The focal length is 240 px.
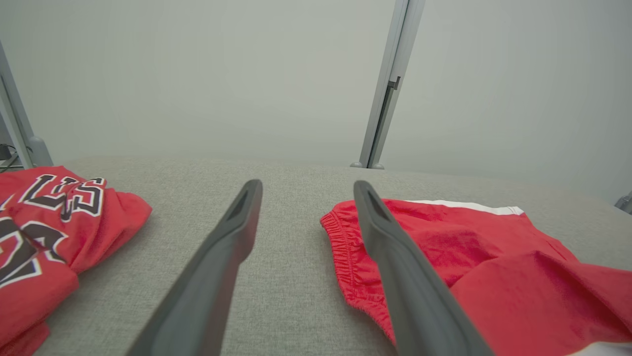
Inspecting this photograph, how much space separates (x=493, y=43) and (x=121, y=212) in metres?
0.835

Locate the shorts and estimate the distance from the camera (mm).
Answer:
(494, 266), 208 mm

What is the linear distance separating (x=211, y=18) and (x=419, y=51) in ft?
1.703

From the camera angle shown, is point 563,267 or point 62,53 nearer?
point 563,267

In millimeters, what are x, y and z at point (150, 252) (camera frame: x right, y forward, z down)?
(-157, 226, 77)

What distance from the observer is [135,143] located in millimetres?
696

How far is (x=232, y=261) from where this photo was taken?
7.3 centimetres

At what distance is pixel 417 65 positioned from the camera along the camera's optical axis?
0.627 meters

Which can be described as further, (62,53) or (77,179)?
(62,53)

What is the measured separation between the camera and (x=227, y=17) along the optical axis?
0.558 m

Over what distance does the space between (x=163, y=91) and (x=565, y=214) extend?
35.34 inches

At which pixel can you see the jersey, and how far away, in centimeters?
(49, 228), 18.2 centimeters

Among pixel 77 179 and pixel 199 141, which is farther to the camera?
pixel 199 141

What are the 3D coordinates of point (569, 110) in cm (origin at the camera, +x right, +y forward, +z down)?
(77.7, 69.8, -19.0)

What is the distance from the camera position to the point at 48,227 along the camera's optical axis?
0.182 metres

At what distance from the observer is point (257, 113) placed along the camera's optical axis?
67.2cm

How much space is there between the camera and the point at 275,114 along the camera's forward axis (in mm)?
675

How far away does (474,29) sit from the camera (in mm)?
590

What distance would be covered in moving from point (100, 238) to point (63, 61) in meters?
0.692
